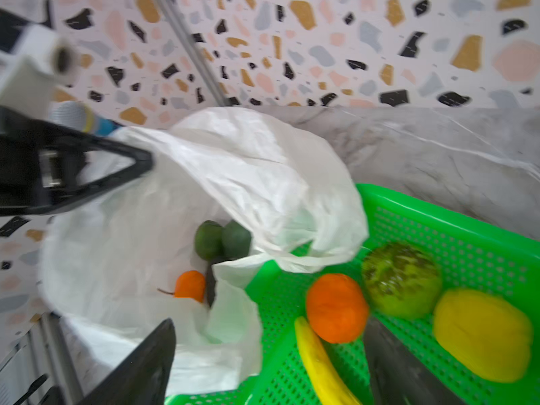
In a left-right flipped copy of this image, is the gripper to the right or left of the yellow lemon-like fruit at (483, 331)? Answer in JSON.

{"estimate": "right"}

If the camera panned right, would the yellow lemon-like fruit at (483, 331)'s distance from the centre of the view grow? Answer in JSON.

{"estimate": "no"}

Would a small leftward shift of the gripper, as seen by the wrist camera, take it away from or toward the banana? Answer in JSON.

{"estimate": "away from"}

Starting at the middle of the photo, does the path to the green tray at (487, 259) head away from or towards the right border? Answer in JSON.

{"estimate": "towards"}

